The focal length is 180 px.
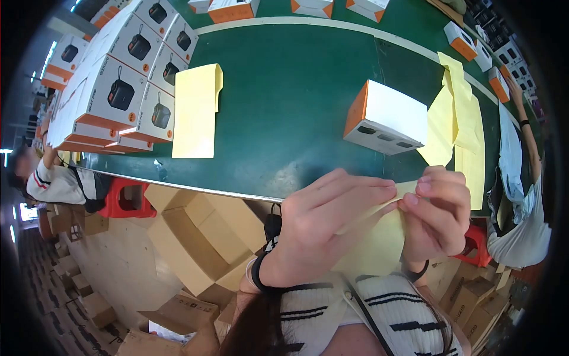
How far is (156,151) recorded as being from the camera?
34.9 cm

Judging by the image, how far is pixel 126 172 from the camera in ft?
1.21

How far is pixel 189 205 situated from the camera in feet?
3.73

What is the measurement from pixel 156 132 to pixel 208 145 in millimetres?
112

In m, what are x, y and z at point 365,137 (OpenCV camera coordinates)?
(0.153, -0.076, 0.285)

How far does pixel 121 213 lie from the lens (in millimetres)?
906

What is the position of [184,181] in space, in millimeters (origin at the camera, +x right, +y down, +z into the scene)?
(-190, 1, 340)

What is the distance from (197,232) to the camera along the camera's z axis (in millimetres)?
1125

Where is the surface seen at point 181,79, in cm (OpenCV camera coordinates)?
(-20.7, -21.9, 30.6)

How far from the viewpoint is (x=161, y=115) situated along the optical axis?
290mm

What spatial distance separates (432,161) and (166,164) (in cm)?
56.5

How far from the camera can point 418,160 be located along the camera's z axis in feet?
0.92

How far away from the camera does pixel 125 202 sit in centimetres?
119.1

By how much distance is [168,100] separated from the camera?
0.30 m

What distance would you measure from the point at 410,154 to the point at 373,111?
0.18 m
